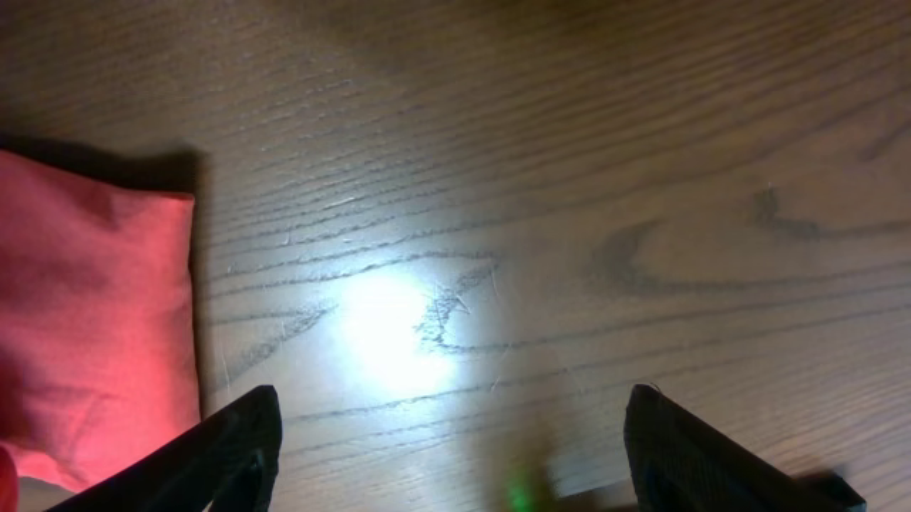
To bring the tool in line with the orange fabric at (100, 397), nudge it left.
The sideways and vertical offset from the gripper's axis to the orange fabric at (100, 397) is 15.5 cm left and 7.0 cm down.
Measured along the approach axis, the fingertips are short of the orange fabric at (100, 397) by 8.4 cm.
